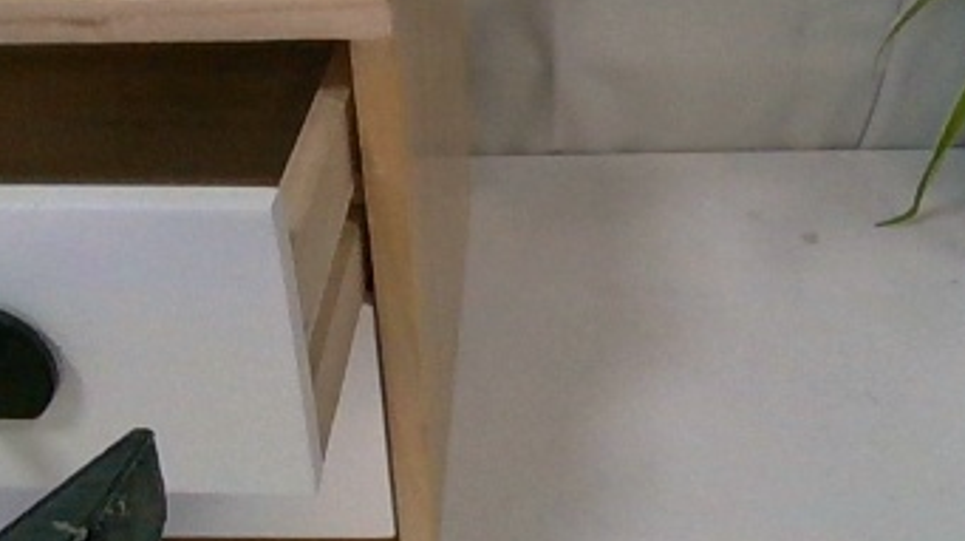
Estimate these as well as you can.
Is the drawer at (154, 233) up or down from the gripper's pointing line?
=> down
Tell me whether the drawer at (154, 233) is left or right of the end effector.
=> left
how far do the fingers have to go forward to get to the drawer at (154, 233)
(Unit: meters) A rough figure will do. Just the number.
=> 0.12
